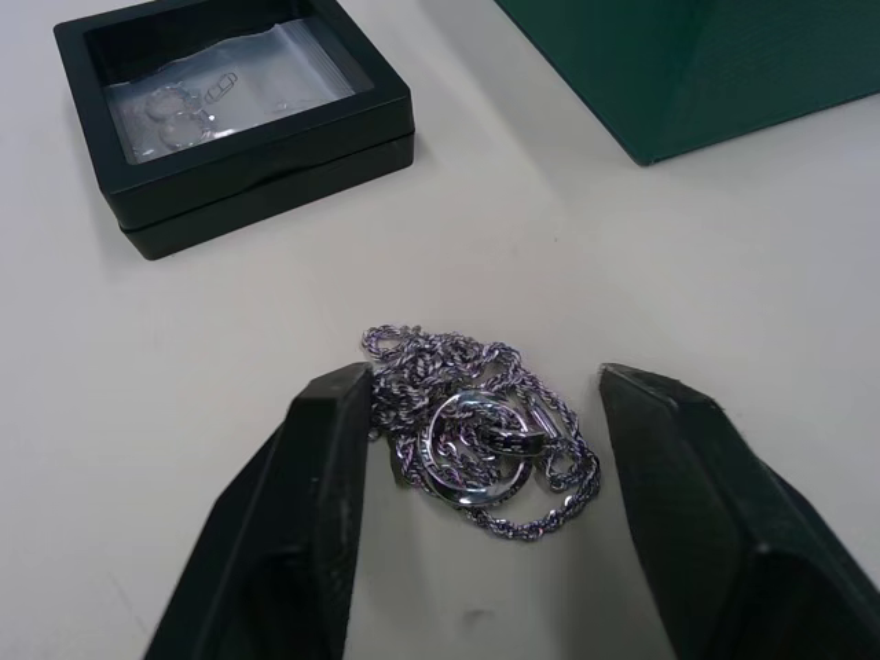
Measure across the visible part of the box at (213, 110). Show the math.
Physical size ≈ 6.8 cm
Edge pixels: (89, 147), (384, 60)
Size in pixels = √((384 - 89)² + (147 - 60)²) = 308 px
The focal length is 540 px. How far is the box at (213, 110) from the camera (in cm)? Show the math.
Depth = focal length × physical size / size in pixels = 540 × 6.8 / 308 = 11.9 cm
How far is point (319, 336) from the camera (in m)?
0.11
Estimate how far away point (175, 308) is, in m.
0.12
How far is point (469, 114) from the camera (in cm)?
14.8
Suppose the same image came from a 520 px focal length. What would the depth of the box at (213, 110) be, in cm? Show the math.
Depth = focal length × physical size / size in pixels = 520 × 6.8 / 308 = 11.5 cm
